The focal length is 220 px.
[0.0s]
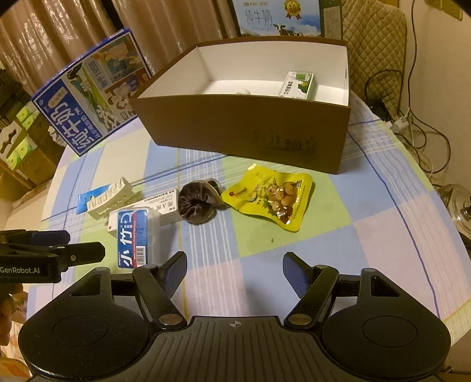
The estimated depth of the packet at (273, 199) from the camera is 282 mm.
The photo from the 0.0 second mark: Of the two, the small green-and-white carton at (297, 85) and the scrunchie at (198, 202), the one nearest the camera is the scrunchie.
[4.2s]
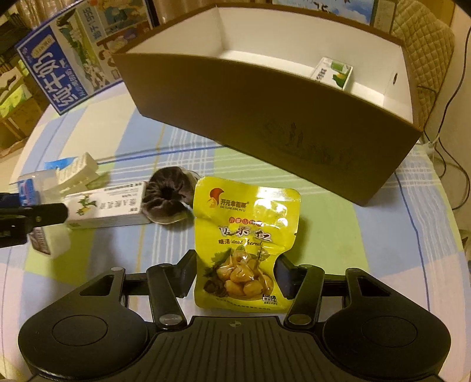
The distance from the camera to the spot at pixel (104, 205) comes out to 211 mm.
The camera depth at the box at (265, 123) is 192 mm.
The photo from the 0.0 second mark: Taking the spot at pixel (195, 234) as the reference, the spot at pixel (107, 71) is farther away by 76 mm.
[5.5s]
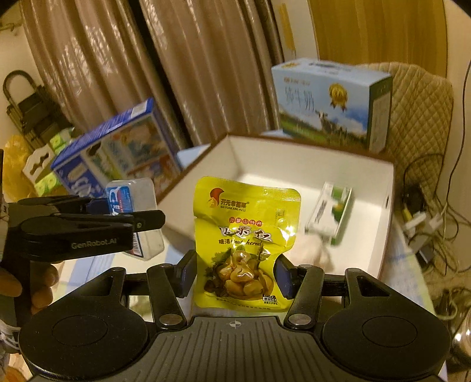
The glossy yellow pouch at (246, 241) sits 142 mm from the camera.
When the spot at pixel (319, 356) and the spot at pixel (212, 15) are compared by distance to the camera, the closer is the spot at pixel (319, 356).
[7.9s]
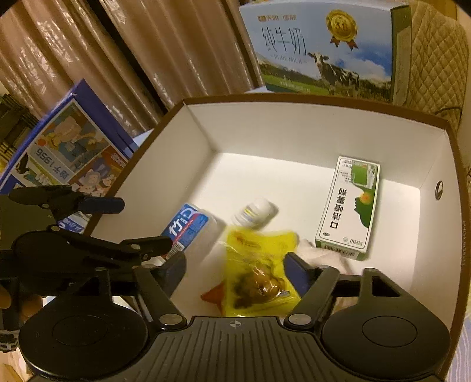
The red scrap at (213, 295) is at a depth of 234 mm.
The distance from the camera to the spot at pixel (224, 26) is 906 mm.
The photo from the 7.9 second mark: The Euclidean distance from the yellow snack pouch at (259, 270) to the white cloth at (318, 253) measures 62 mm.
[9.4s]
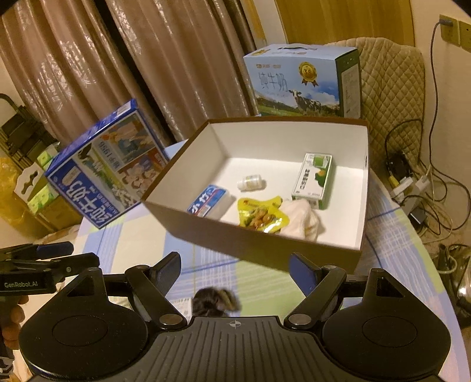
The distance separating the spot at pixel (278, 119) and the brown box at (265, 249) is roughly 255 mm.
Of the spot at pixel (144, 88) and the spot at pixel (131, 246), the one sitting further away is the spot at pixel (144, 88).
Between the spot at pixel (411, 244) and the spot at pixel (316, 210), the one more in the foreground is the spot at pixel (411, 244).
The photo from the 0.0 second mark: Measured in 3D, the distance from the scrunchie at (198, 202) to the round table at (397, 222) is 270 mm.
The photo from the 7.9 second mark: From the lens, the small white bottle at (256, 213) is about 261 mm away.
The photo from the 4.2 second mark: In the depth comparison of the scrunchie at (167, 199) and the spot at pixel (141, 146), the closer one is the scrunchie at (167, 199).
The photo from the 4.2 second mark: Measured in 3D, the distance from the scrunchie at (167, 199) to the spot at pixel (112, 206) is 67 mm.
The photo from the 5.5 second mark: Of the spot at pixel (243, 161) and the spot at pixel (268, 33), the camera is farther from the spot at pixel (268, 33).
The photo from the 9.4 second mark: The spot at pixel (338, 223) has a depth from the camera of 343 mm.
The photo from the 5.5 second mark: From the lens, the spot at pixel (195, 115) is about 1493 mm away.
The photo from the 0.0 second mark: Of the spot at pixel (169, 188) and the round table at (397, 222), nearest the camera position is the round table at (397, 222).
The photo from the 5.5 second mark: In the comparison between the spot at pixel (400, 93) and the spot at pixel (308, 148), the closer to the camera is the spot at pixel (308, 148).
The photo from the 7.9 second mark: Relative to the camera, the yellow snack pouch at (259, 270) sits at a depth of 217 mm.
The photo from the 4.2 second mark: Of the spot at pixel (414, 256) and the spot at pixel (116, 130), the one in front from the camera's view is the spot at pixel (414, 256).
